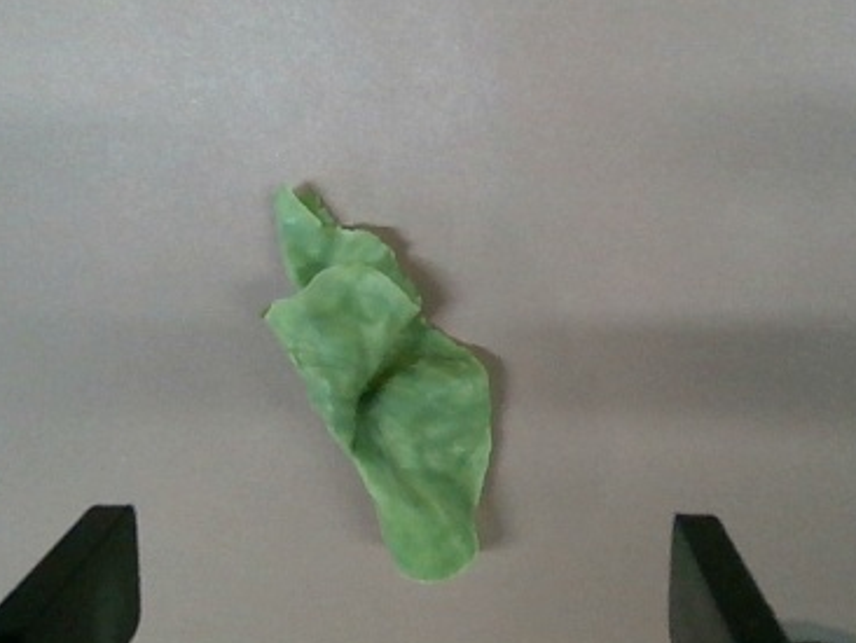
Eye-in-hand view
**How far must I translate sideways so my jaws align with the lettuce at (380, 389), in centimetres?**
I'd say 1.9 centimetres to the left.

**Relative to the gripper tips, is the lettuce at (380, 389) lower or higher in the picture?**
The lettuce at (380, 389) is higher in the picture.

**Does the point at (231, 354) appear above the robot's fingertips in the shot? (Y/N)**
Y.

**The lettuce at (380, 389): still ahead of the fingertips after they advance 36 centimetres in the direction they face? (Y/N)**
N

